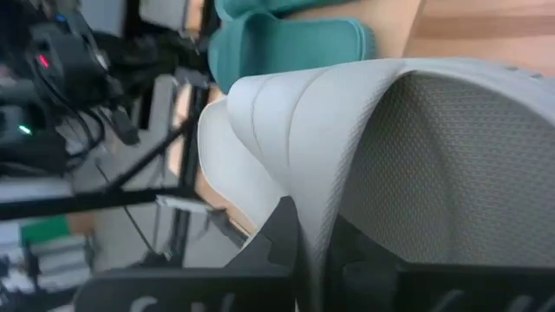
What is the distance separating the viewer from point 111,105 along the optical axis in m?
0.373

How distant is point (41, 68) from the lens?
331 millimetres

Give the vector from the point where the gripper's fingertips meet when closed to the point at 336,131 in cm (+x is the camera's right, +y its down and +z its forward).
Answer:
(0.7, -2.6, -3.0)

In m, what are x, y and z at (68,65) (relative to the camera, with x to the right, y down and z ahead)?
(-0.238, -0.106, 0.321)

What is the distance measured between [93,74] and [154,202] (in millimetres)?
462

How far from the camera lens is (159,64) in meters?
0.427

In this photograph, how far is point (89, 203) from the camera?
24.93 inches

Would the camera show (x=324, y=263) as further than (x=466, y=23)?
No

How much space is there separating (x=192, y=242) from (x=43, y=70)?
68.3 cm

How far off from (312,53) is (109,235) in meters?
5.067

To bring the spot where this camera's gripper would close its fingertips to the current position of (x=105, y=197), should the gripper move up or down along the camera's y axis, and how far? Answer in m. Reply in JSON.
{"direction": "down", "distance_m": 0.075}

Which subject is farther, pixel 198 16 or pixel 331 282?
pixel 198 16

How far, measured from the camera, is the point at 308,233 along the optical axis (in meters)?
0.082

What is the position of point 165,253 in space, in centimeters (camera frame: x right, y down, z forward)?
(-34.0, 29.8, 86.8)

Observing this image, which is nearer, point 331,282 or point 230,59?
point 331,282

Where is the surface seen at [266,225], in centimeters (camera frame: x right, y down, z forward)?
(-0.2, 1.9, 7.9)

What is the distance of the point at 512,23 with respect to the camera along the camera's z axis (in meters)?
0.306

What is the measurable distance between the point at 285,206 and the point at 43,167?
34.9 centimetres

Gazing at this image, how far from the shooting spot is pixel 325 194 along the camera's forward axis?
7.8 centimetres

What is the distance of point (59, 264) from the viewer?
180.01 inches

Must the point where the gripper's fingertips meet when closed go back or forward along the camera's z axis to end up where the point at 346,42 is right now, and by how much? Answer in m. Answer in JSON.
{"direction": "forward", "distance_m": 0.143}

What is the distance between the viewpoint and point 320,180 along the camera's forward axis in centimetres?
8.2

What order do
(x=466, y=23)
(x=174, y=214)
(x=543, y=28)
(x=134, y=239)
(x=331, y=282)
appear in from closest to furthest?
(x=331, y=282) < (x=543, y=28) < (x=466, y=23) < (x=174, y=214) < (x=134, y=239)

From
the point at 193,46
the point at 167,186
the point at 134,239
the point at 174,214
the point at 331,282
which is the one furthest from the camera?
the point at 134,239

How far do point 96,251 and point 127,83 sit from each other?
578.9 cm

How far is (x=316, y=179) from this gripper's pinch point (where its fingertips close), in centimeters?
2.8

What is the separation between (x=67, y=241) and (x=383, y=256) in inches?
240.46
